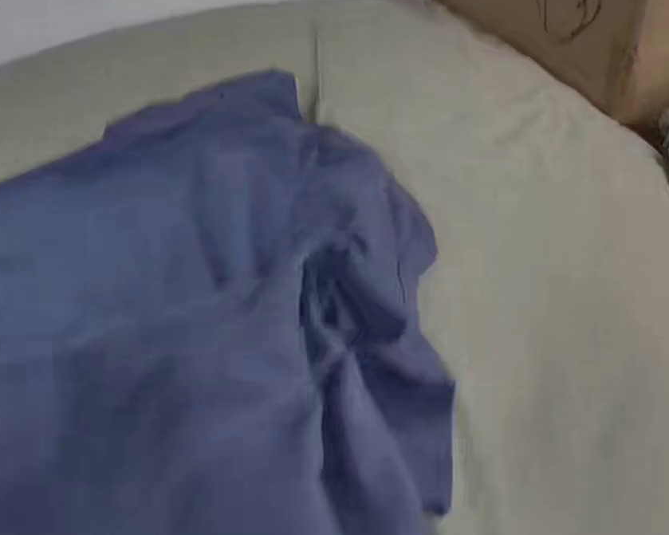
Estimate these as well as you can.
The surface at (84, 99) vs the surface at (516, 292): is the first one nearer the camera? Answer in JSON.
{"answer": false}
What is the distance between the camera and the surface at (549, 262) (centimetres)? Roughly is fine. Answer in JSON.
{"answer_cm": 29}
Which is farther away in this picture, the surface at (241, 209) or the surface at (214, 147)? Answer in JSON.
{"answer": "surface at (214, 147)"}
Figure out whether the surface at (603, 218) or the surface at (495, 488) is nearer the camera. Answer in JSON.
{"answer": "surface at (495, 488)"}
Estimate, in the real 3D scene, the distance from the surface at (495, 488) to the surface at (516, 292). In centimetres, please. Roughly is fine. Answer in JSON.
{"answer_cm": 12}
